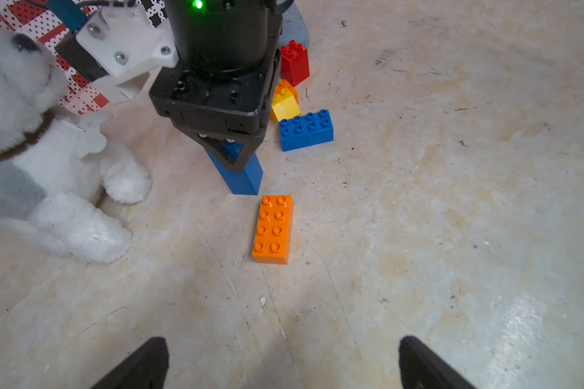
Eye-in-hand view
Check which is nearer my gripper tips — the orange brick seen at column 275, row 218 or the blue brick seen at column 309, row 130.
The orange brick.
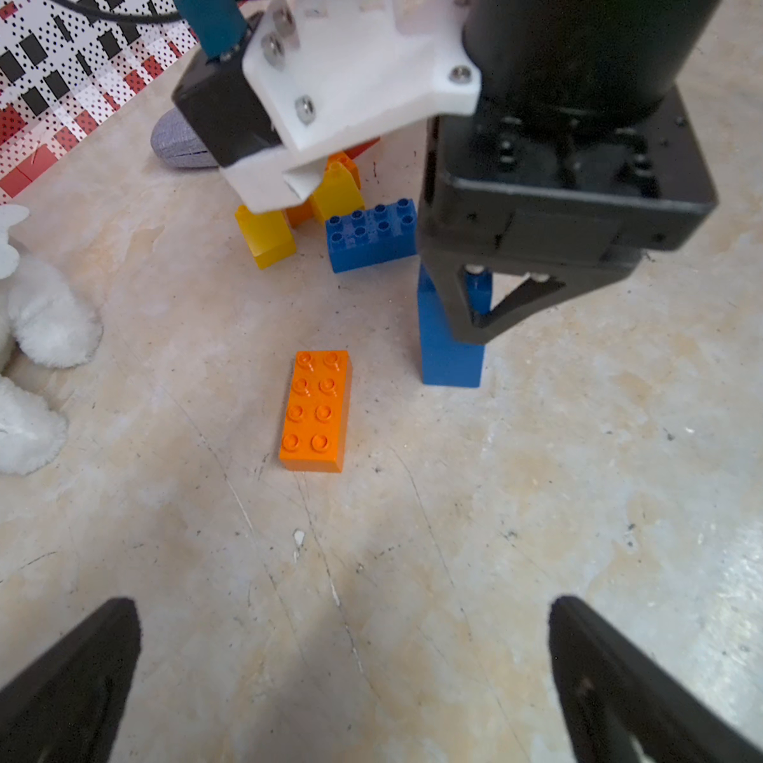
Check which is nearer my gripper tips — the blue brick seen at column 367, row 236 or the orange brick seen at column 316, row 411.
The orange brick.
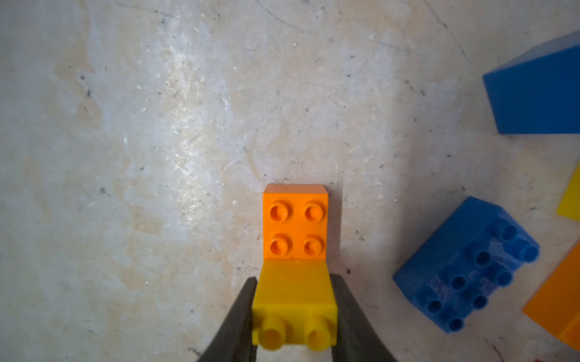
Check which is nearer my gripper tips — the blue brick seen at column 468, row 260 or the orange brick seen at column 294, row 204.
The orange brick.
